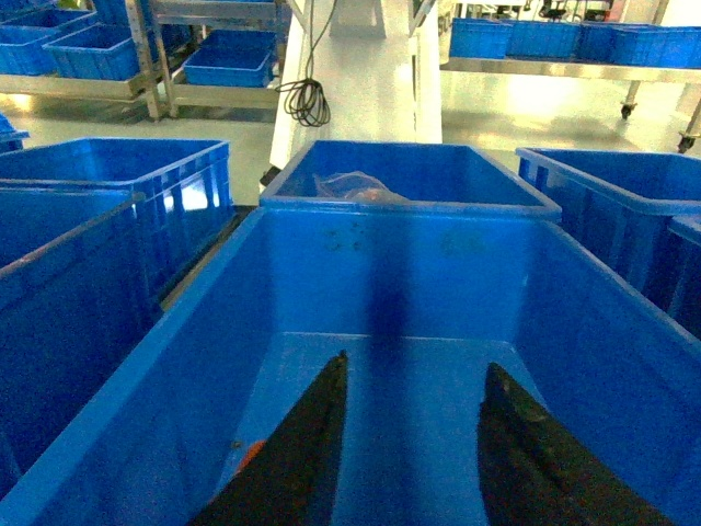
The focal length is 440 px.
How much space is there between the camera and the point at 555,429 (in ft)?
0.248

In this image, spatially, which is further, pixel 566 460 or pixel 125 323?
pixel 125 323

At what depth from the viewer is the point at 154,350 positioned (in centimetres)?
23.4

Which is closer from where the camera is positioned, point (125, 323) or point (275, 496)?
point (275, 496)

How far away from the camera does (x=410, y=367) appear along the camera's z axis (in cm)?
48.7

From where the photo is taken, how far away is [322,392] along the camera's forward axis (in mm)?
85

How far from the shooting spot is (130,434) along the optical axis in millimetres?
204

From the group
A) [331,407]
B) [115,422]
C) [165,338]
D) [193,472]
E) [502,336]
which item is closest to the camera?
[331,407]

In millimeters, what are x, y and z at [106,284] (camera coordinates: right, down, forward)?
(-257, 13, 448)

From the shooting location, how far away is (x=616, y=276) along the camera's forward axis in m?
0.348

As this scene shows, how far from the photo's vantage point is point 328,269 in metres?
0.502

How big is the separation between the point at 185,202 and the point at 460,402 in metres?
0.522

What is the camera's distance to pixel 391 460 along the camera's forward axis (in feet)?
1.230

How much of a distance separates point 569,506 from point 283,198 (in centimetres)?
45.9

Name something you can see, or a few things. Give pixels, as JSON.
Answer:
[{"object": "crumpled clear plastic bag", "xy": [356, 190]}]

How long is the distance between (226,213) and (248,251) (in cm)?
52.8

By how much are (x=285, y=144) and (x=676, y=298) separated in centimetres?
97.6

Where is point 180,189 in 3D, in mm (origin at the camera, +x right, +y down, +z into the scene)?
(-275, -128, 680)
